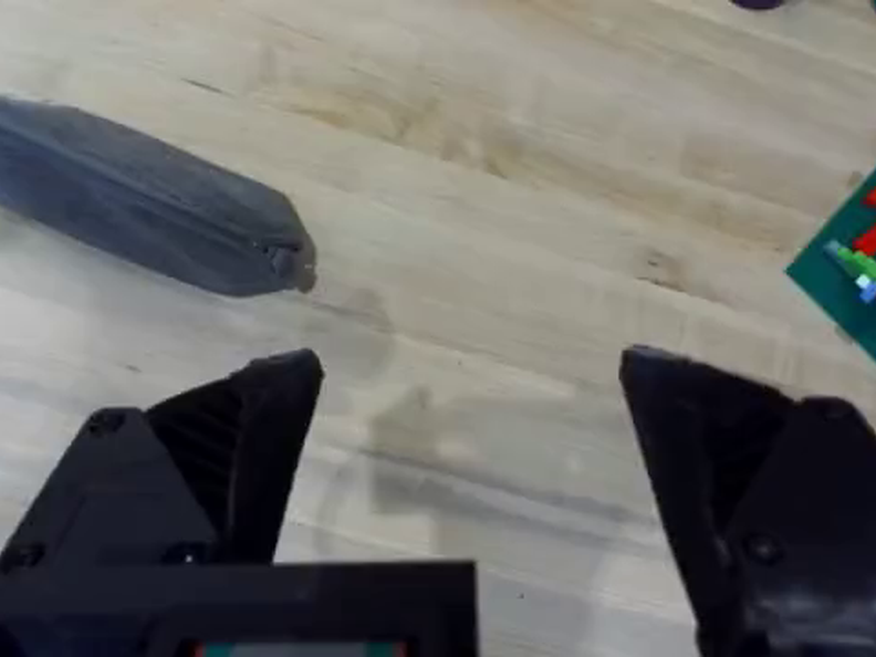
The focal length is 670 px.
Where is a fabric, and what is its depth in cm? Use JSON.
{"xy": [99, 181], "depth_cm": 38.5}
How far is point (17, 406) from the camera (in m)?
0.45
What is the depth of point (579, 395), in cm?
49.3
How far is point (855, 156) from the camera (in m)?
0.55
